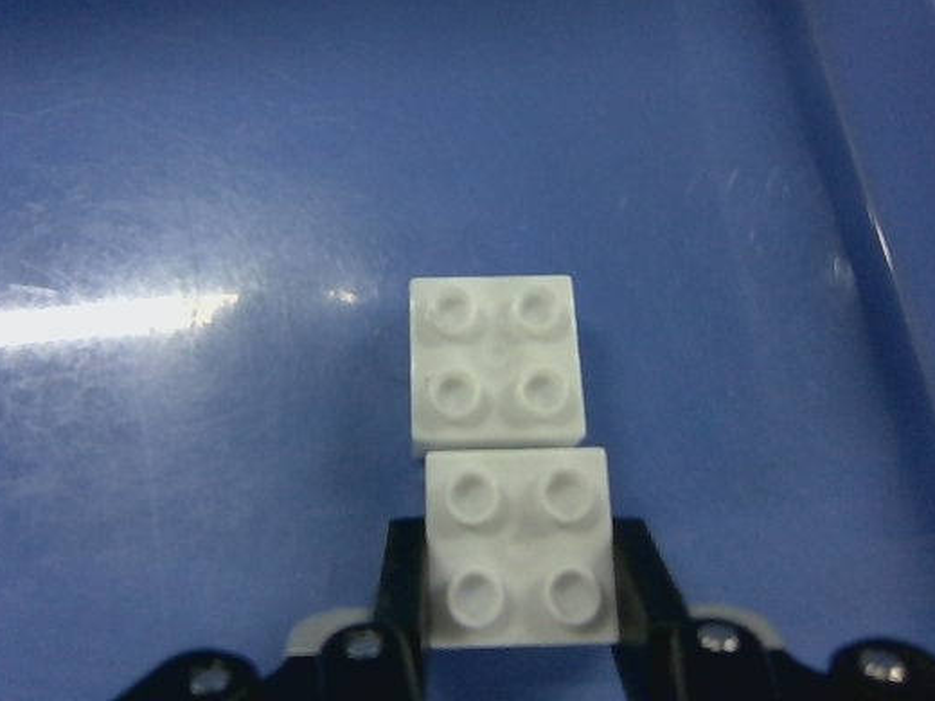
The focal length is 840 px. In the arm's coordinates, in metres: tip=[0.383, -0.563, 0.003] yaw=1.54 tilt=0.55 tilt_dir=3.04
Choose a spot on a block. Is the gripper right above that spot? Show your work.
Block: pixel (520, 574)
Where the gripper would land: (516, 570)
Error right in the picture ≈ -0.002 m
Error up in the picture ≈ -0.003 m
Picture right, in the arm's axes = (cos(yaw), sin(yaw)) = (cos(1.54), sin(1.54)) = (0.031, 1.000)
Picture up, in the arm's axes = (-sin(yaw), cos(yaw)) = (-1.000, 0.031)
Move = error right × picture right + error up × picture up = -0.002 × (0.031, 1.000) + (-0.003) × (-1.000, 0.031) = (0.003, -0.002) m
Goal = tip + move = (0.383, -0.563) + (0.003, -0.002) = (0.386, -0.565) m
Length of the move = √(0.003² + (-0.002)²) = 0.004 m
Lined up (within 0.02 m)? 0.004 < 0.02, so yes
